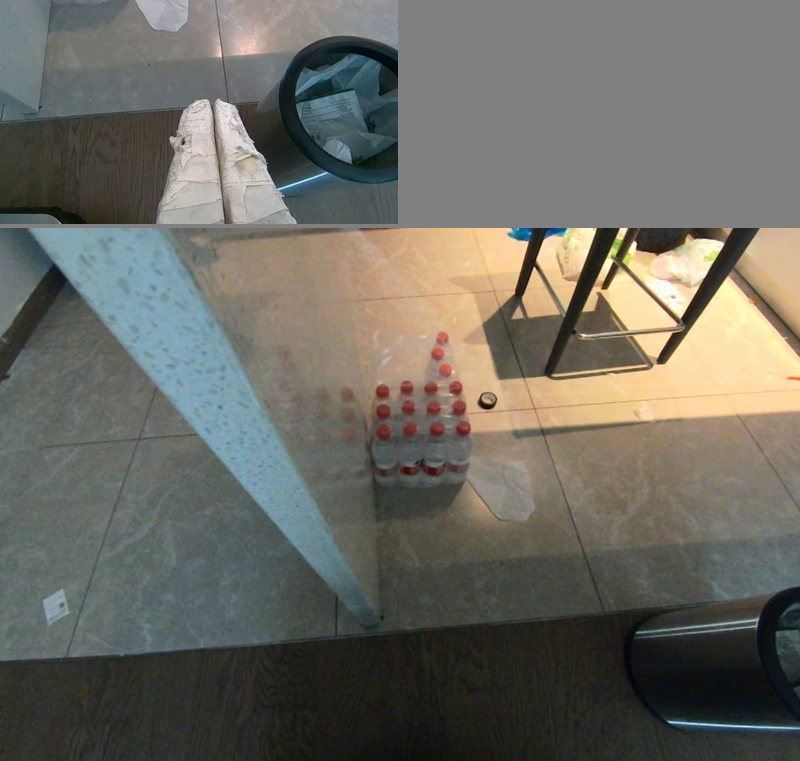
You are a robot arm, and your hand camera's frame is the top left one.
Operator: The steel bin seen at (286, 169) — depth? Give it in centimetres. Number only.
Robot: 44.5
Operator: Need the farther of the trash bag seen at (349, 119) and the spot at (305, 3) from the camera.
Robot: spot at (305, 3)
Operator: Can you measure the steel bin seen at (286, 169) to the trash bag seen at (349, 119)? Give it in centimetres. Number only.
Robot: 15.3
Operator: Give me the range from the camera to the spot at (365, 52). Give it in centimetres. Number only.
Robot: 40.8
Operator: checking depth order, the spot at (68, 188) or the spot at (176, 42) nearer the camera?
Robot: spot at (68, 188)
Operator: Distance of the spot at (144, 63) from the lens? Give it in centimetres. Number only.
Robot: 76.6
